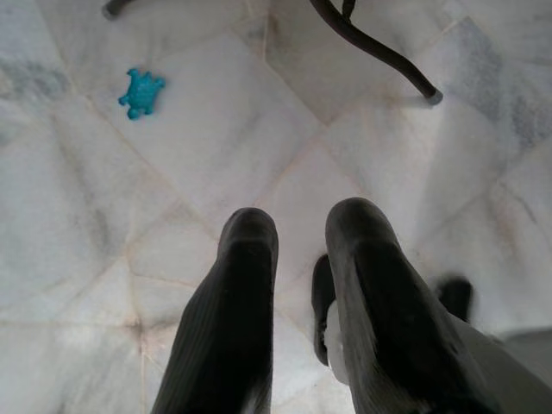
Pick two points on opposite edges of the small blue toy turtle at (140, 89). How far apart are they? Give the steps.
Physical size ≈ 9.2 cm
Opposite edges: (128, 117), (149, 71)
Apparent size = √((149 − 128)² + (117 − 71)²) = 51 px
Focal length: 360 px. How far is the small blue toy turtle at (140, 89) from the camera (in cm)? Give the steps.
Depth = focal length × physical size / apparent size = 360 × 9.2 / 51 = 64.9 cm
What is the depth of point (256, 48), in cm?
65.3
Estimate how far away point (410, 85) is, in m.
0.649
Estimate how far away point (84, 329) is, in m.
0.655
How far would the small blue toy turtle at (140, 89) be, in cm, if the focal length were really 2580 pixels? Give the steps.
Depth = focal length × physical size / apparent size = 2580 × 9.2 / 51 = 465.4 cm
